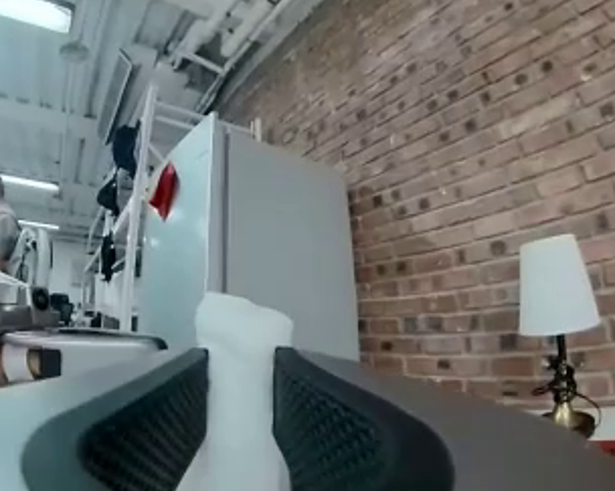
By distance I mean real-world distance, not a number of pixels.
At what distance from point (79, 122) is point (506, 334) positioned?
11.572ft

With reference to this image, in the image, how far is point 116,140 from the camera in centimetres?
102.6

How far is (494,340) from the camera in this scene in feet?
2.472

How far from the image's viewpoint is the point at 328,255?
0.940 m

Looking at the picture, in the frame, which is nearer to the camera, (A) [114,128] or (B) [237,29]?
(B) [237,29]

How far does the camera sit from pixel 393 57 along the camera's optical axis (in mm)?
1018

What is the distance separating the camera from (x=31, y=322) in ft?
0.574

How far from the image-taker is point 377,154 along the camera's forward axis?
106.7 centimetres

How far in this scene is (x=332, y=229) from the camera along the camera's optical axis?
976 mm

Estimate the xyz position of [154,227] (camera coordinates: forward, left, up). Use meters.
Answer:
(0.906, 0.493, 0.052)

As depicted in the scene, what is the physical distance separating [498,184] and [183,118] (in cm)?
128.0

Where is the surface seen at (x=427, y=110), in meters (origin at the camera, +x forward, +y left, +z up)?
(0.927, -0.405, 0.426)

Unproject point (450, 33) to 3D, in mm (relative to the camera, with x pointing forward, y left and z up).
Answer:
(850, -504, 675)

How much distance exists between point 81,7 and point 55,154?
8.392ft

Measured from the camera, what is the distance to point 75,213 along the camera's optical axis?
3528 millimetres

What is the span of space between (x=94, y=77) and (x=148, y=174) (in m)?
1.769

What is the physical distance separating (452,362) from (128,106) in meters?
2.618

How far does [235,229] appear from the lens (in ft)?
2.313

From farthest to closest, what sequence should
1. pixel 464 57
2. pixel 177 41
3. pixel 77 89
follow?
1. pixel 77 89
2. pixel 177 41
3. pixel 464 57

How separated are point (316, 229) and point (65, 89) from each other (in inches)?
106.69

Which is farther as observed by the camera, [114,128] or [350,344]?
[114,128]

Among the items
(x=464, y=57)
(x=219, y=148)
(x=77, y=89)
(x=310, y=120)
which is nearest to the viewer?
(x=219, y=148)

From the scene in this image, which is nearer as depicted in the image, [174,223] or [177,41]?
[174,223]
